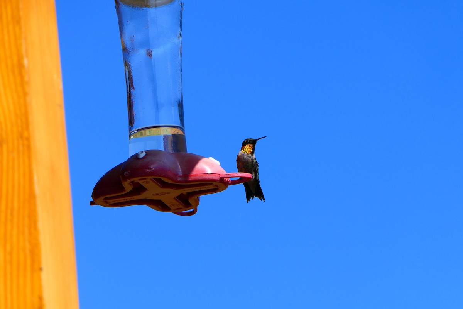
would the hummingbird located at 250,168 be more than 6 centimeters across
True or false? -> false
How far away from the viewer does the hummingbird located at 250,168 sit? -> 102.5 centimeters
